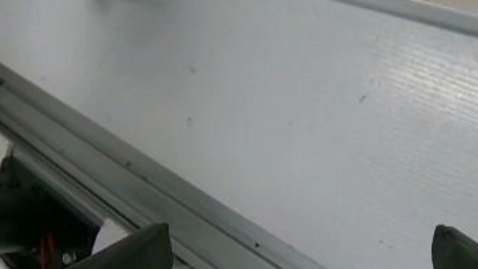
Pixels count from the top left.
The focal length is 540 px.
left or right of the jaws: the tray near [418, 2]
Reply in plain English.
Right, that's it.
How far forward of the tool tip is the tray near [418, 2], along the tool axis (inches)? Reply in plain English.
6.4 inches ahead.
